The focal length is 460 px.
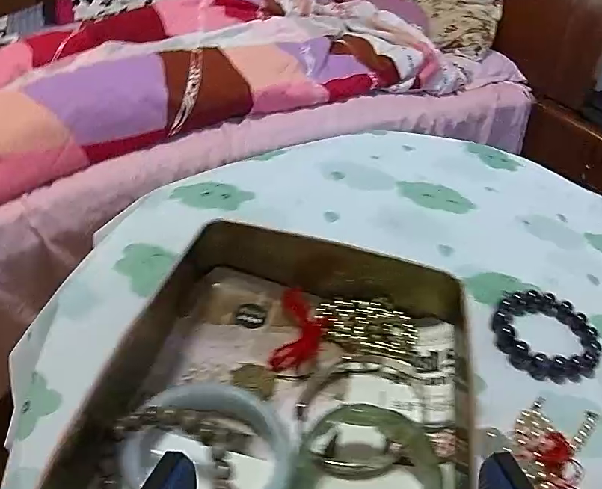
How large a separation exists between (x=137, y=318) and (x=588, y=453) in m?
0.243

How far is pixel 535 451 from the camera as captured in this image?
193 mm

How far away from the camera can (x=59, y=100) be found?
67.6cm

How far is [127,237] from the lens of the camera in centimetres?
30.4

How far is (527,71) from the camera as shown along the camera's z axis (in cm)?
144.5

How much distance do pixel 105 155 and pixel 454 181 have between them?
22.07 inches

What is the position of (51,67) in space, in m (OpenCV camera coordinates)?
(-0.488, -0.372, 0.771)

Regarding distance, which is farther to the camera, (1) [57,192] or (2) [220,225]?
(1) [57,192]

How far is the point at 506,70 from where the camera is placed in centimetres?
143.1

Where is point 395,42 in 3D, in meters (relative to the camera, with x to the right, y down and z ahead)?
(0.254, -0.587, 1.211)

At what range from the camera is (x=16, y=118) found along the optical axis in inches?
24.91

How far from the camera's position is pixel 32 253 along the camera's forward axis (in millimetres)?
624

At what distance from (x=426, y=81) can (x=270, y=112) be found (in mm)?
506

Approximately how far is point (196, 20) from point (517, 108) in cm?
99.8

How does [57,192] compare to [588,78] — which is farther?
[588,78]

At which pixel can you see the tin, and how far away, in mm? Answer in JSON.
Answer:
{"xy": [249, 241], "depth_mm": 263}

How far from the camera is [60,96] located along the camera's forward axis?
68.0 cm

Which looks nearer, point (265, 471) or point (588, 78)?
point (265, 471)
